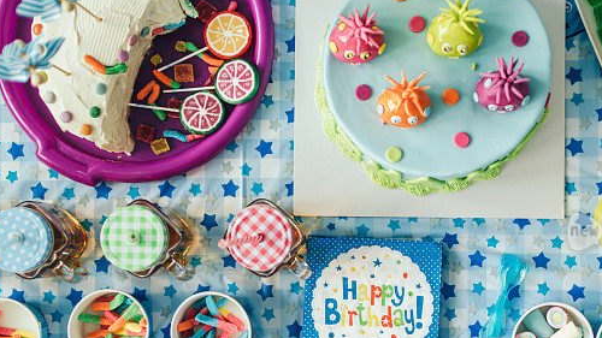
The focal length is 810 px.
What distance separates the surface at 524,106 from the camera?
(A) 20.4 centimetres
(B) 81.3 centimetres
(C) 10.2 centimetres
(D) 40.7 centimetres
B
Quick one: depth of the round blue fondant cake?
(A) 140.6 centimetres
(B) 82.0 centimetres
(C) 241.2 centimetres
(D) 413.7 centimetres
B
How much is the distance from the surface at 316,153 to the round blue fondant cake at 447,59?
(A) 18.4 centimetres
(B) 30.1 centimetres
A
